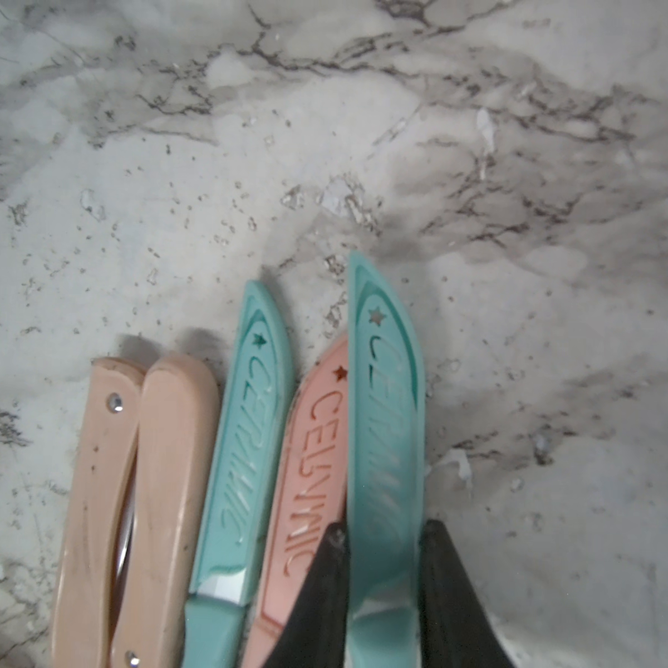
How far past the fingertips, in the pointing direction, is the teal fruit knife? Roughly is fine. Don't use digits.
Seven millimetres
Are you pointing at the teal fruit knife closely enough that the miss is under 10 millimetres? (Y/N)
N
